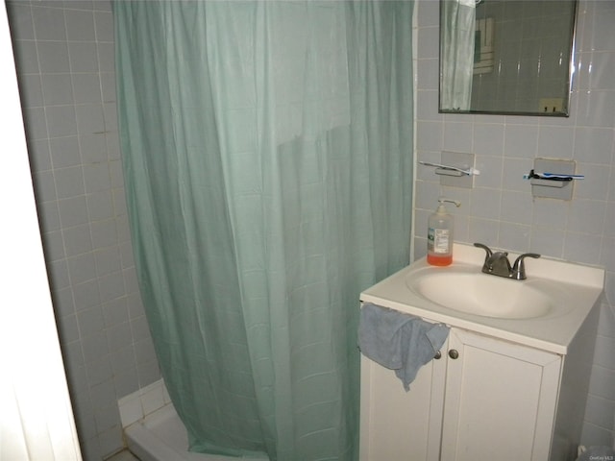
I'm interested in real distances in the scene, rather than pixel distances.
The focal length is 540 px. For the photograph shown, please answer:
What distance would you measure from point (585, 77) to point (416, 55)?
2.05 feet

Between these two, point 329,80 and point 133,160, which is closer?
point 329,80

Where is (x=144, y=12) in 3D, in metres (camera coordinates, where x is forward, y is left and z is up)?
(1.79, 0.54, 0.72)

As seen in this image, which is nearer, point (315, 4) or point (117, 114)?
point (315, 4)

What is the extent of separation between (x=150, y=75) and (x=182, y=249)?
0.63 m

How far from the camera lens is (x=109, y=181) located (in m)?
2.29

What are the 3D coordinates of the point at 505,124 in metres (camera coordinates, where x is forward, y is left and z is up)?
(1.97, -0.72, 0.38)

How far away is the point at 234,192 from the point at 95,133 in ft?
2.84

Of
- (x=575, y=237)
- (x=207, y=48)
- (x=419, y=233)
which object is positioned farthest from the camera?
(x=419, y=233)

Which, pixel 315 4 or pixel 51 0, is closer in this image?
pixel 315 4

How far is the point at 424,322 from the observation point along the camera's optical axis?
1774 millimetres

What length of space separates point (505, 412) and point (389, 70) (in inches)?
49.0

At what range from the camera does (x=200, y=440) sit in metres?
2.36

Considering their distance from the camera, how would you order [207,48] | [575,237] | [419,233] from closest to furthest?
[207,48] → [575,237] → [419,233]

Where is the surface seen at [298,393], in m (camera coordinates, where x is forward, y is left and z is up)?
(1.94, 0.03, -0.58)

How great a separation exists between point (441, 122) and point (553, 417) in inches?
44.3

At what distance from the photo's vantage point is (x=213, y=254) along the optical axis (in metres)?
1.94

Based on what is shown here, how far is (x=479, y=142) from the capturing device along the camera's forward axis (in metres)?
2.05

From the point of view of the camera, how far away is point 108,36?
2.20 meters

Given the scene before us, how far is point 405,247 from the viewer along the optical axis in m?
2.29

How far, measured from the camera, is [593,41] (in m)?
1.73

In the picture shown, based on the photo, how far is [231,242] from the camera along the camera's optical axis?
188cm

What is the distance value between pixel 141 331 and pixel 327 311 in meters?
1.05
